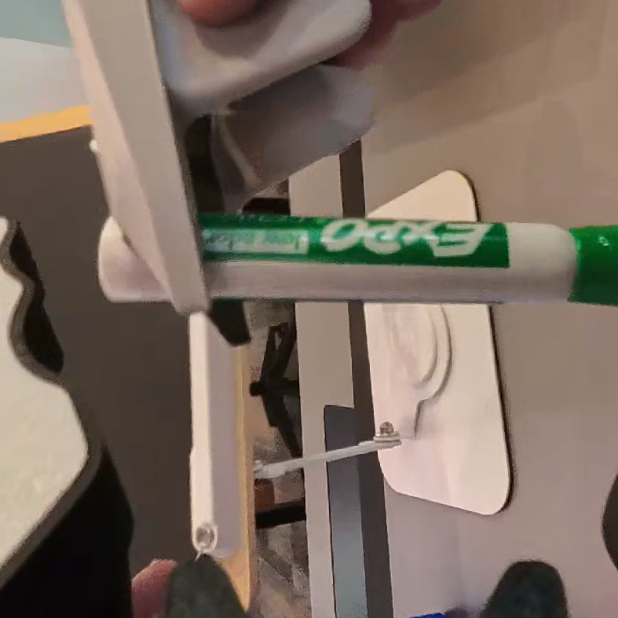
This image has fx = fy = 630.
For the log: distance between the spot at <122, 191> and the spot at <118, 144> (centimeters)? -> ~0.9 centimeters
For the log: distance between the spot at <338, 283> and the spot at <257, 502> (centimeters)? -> ~289.1 centimeters
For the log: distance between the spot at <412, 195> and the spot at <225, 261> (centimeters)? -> ~36.7 centimeters
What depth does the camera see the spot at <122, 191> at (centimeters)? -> ~12.0 centimeters
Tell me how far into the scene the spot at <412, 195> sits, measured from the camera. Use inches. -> ~18.4 inches
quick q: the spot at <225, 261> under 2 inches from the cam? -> no
